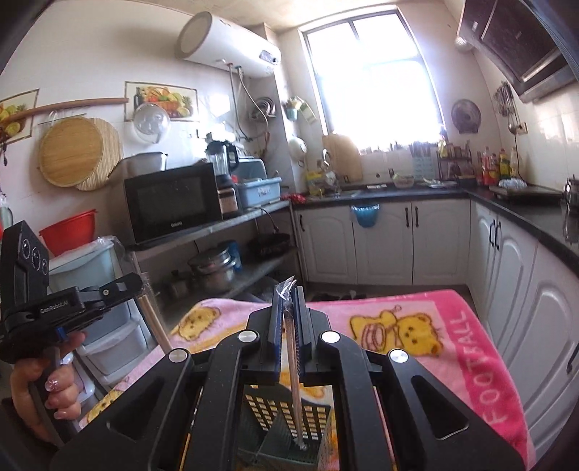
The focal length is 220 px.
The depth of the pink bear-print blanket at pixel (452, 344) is 310 millimeters.
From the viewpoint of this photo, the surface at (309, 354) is 72 millimeters away.
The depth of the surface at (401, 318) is 448 millimeters.
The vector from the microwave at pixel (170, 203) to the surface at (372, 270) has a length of 1325 millimeters.
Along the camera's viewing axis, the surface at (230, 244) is 1264 millimeters out.
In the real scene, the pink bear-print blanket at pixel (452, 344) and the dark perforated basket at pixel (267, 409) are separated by 362 millimeters, point to point.
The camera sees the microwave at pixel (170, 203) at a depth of 777 millimeters.
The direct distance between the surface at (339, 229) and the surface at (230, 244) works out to 736 millimeters.
